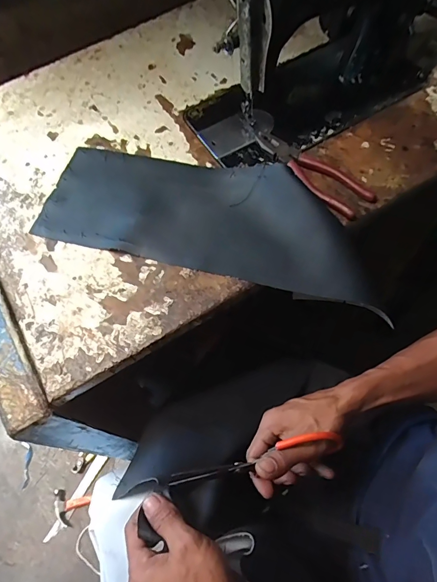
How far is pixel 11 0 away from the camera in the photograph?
0.76 metres

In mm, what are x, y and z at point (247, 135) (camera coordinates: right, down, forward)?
(47, -240, 608)

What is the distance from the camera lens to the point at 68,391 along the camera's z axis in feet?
1.42

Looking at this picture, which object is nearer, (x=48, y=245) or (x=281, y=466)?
(x=281, y=466)

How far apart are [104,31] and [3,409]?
0.83 m

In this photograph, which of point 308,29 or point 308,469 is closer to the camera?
point 308,469

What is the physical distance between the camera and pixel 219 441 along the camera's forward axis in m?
0.42

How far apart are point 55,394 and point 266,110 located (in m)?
0.51

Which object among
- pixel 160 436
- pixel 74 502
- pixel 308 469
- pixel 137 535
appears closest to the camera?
pixel 137 535

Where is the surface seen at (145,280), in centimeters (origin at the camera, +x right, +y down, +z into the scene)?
(-9.4, -1.1, 49.0)

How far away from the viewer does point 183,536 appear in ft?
0.97

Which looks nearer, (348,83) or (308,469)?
(308,469)

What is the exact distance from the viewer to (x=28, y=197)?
0.57 metres

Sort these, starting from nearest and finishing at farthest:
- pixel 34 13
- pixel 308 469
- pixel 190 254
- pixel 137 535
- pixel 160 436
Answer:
pixel 137 535 < pixel 308 469 < pixel 160 436 < pixel 190 254 < pixel 34 13

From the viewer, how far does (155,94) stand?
0.65 meters

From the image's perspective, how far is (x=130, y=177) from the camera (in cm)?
57.4

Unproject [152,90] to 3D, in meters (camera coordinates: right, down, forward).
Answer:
(-0.107, -0.326, 0.655)

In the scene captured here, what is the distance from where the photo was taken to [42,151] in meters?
0.62

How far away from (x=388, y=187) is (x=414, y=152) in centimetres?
7.8

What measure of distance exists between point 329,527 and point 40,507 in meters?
0.89

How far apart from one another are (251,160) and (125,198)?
0.19m

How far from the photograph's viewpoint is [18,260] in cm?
52.4

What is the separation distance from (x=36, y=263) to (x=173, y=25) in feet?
1.69
